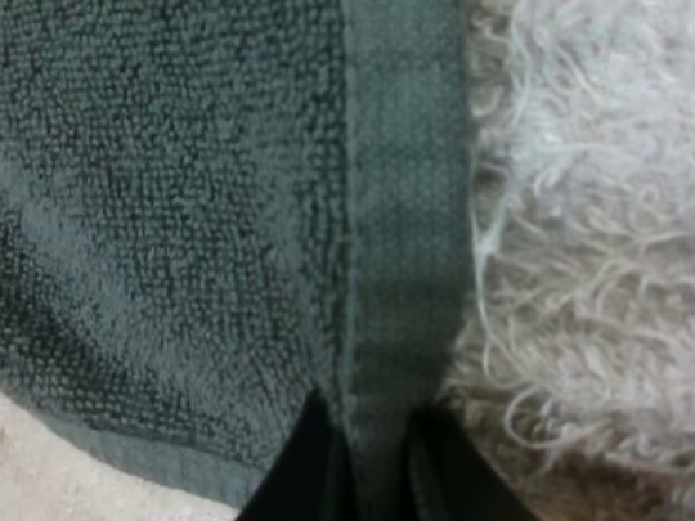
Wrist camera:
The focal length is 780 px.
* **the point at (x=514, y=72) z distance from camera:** 4 inches.
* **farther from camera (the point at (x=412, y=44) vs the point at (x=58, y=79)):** The point at (x=58, y=79).
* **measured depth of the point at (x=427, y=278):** 4 inches.
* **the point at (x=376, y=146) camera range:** 4 inches.
